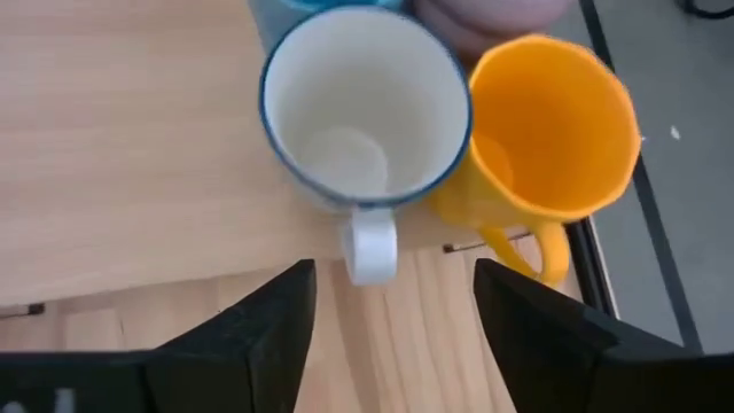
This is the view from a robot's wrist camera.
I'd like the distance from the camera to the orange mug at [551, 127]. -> approx. 214 mm
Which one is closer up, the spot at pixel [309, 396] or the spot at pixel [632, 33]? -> the spot at pixel [309, 396]
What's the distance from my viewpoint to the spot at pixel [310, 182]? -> approx. 139 mm
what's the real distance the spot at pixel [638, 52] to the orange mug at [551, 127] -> approx. 2031 mm
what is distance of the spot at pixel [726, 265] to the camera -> approx. 1595 mm
